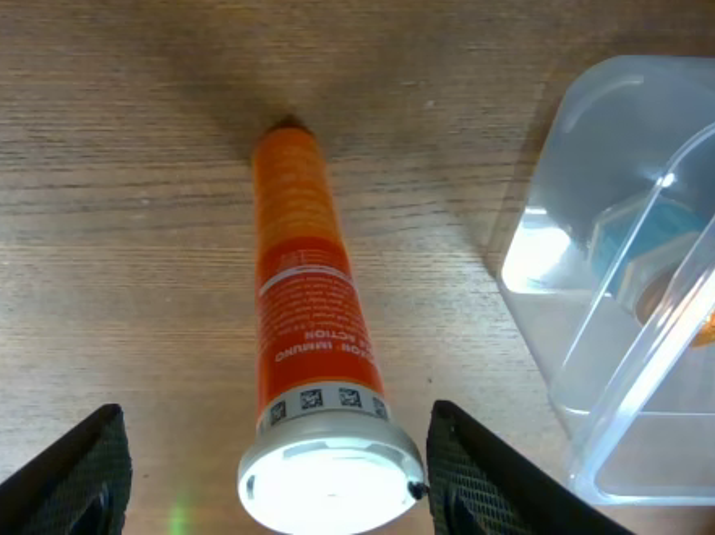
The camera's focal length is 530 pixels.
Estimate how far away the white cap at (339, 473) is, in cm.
9.5
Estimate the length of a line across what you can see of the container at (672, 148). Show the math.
True size ≈ 15.6 cm
Edge pixels: (649, 57), (649, 503)
Size in pixels = 503 - 57 = 446 px
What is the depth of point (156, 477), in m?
0.328
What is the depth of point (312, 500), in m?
0.095
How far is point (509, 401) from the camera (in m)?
0.302
